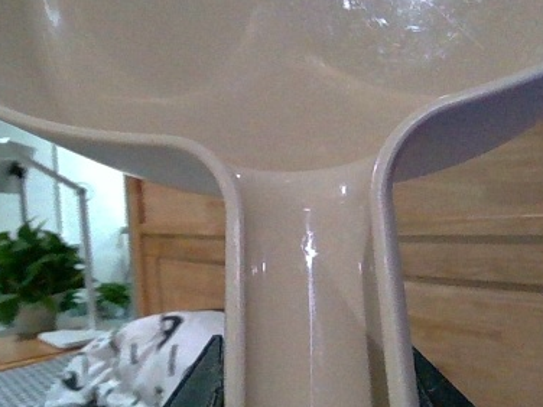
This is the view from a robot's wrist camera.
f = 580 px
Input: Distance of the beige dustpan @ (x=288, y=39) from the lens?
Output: I'd say 7.4 inches.
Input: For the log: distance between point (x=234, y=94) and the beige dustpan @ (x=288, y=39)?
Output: About 1.0 inches.
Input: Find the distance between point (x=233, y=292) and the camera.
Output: Estimated at 3.6 inches.
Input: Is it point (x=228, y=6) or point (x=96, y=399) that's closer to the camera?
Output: Point (x=228, y=6).
